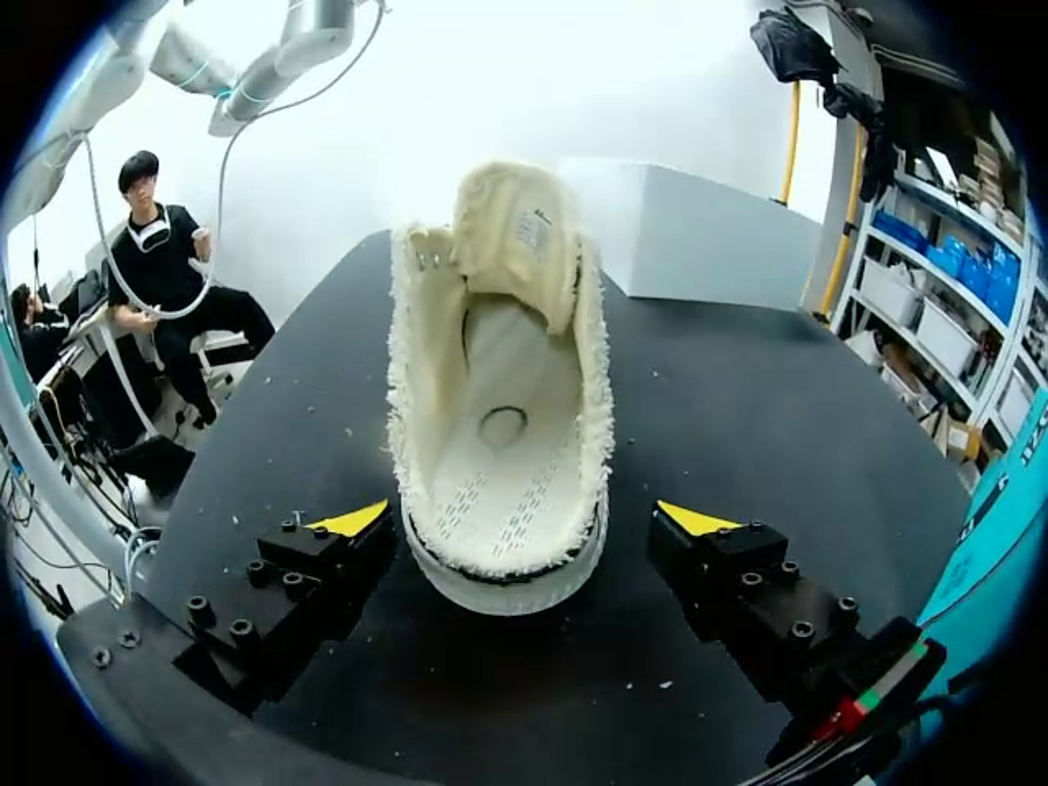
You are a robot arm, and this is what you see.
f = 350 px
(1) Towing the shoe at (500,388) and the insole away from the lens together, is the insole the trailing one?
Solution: yes
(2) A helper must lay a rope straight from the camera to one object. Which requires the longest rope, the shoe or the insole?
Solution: the shoe
